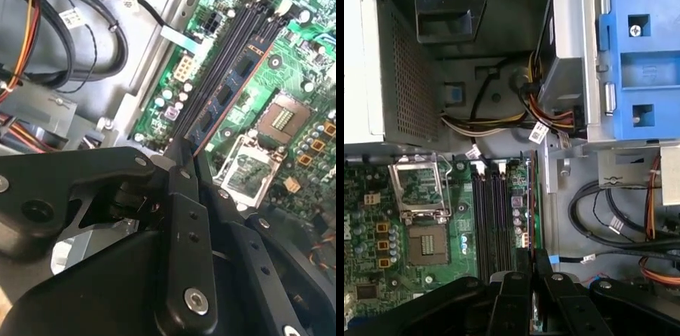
Q: So how far away from us is the point at (128, 35) in this picture (millimeters)?
A: 253 millimeters
Q: Could you figure out which of the point at (50, 268) and the point at (264, 83) is farther away?
A: the point at (264, 83)
Q: Estimate how far from the lens the point at (133, 253) is. Measure in millimeters.
A: 78 millimeters
Q: whats closer to the camera the point at (250, 61) or the point at (183, 17)
A: the point at (250, 61)
Q: Give me the depth of the point at (128, 2). Measure in millimeters.
A: 216 millimeters
Q: Find the real distance, not the image one, between the point at (250, 61) and the point at (128, 35). Measure in millimeters.
A: 147 millimeters
